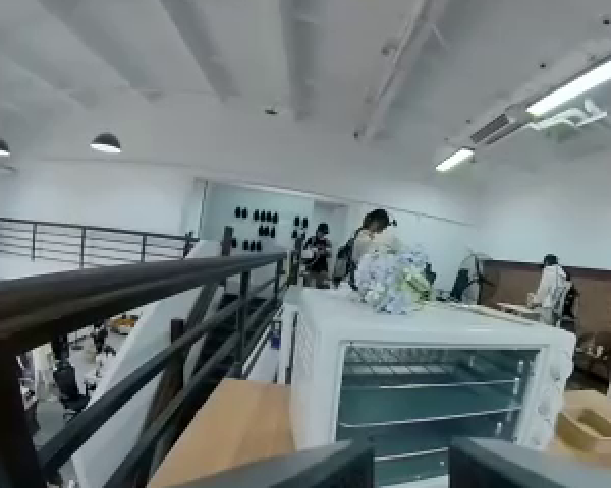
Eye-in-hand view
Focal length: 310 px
<question>Which is farther out, the spot at (141,332) or the spot at (375,110)?</question>
<answer>the spot at (375,110)</answer>
<question>What's the camera depth reading for the spot at (591,169)?</question>
<answer>3.03 metres</answer>
<question>Which is closer: the spot at (163,68), the spot at (282,104)?</question>
<answer>the spot at (163,68)</answer>
